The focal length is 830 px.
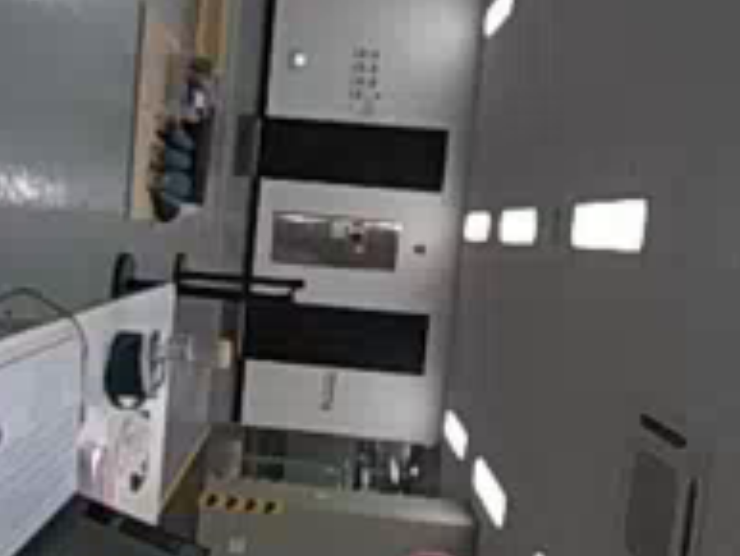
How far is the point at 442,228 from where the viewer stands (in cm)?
888.9

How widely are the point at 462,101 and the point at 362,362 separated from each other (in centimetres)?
288.8

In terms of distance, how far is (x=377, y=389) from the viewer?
878.4cm

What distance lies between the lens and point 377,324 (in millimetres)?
8611

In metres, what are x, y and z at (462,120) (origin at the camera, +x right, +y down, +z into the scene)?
(0.916, -1.621, 8.764)

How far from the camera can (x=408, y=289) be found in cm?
877.3

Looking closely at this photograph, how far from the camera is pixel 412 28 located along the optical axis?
8.48 meters

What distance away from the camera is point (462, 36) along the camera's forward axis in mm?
8751

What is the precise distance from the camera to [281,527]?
7768mm

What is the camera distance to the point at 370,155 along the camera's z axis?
27.156 feet

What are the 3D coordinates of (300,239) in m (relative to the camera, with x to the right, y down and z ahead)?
(-0.712, -0.382, 8.305)

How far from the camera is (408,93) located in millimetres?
8572

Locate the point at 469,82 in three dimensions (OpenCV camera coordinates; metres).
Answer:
(0.998, -2.025, 8.808)
